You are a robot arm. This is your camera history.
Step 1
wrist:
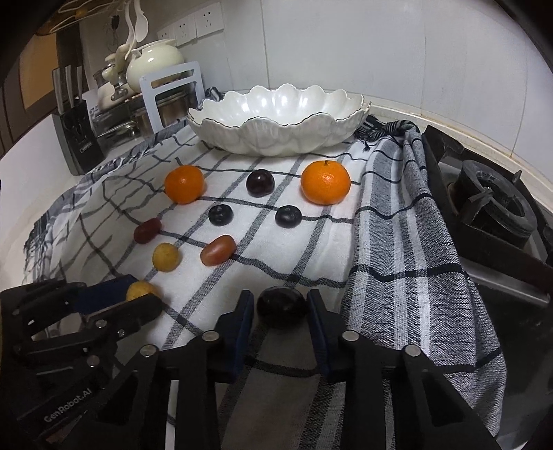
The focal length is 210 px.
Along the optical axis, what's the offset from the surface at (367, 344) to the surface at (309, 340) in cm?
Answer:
4.5cm
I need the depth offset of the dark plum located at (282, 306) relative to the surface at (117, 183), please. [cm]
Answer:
-17.1cm
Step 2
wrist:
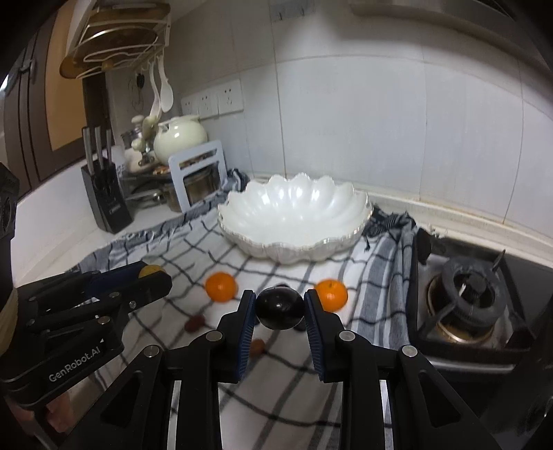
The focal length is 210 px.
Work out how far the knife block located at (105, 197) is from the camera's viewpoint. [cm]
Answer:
44.6cm
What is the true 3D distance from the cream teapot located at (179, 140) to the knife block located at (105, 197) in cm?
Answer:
27.6cm
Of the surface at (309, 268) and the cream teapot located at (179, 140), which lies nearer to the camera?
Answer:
The surface at (309, 268)
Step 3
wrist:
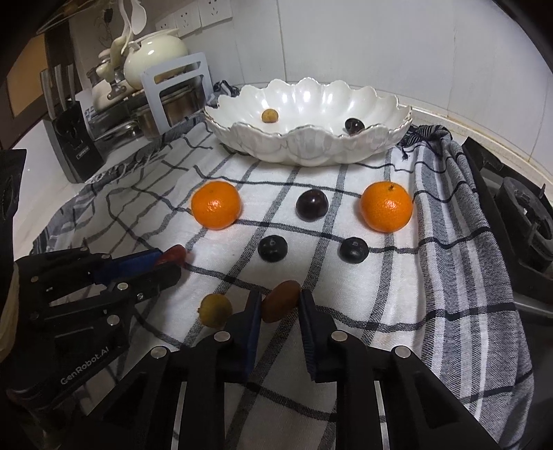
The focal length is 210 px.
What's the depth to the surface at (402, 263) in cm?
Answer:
14.4cm
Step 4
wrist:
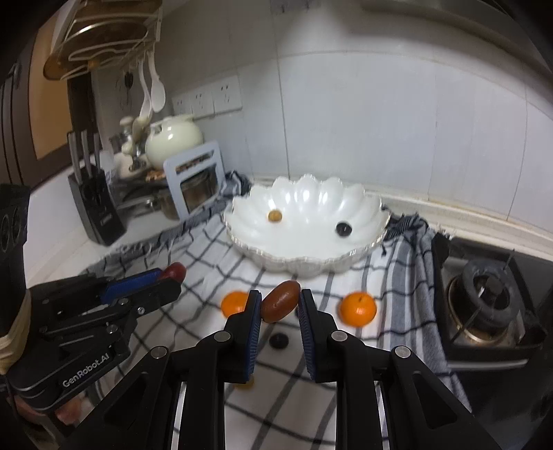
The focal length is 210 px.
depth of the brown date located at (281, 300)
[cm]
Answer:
11.6cm
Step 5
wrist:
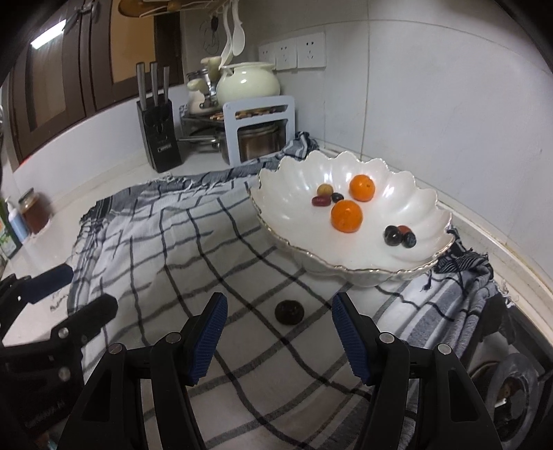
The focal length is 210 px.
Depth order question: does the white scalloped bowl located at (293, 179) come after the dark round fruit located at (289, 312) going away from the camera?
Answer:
Yes
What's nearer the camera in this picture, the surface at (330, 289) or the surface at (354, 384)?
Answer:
The surface at (354, 384)
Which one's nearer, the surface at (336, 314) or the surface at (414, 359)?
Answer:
The surface at (414, 359)
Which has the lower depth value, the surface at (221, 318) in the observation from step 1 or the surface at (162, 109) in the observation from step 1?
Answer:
The surface at (221, 318) in the observation from step 1
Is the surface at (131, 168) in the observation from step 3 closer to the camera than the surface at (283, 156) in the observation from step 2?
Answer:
Yes
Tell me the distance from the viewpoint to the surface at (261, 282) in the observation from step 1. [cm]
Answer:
14.4cm
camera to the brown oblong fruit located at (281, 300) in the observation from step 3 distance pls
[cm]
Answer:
11.7cm
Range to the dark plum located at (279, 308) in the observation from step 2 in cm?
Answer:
11.0cm
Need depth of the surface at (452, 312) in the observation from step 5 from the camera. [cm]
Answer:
17.8cm
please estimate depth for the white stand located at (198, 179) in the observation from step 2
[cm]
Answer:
52.2cm
